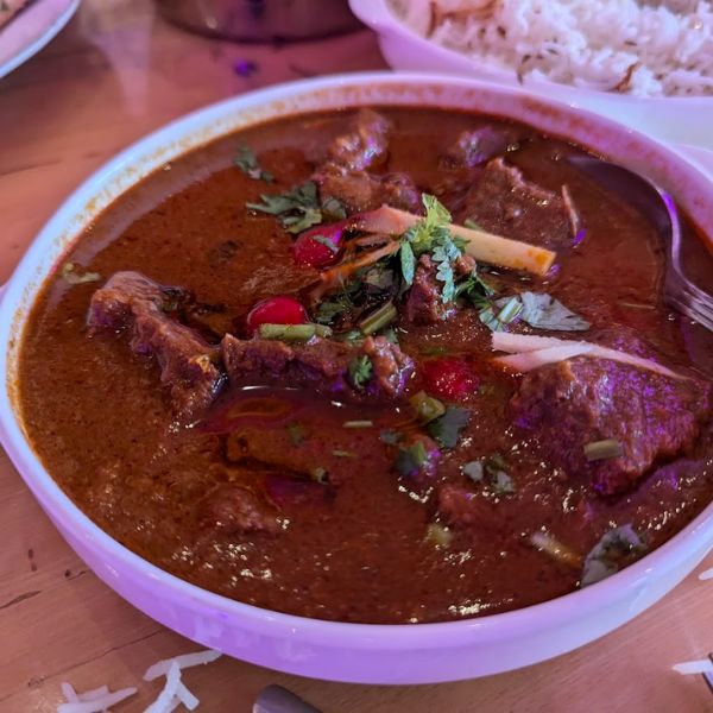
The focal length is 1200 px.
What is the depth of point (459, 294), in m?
0.317
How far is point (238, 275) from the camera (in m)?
0.335
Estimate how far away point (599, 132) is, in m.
0.363
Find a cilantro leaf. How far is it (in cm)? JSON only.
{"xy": [431, 245], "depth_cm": 31.1}
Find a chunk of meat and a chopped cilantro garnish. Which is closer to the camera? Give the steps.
Chunk of meat: at (609, 414), depth ≈ 28.1 cm
Chopped cilantro garnish: at (529, 313), depth ≈ 31.4 cm
Compare the depths: 28.1 < 31.4
Closer to the camera: chunk of meat
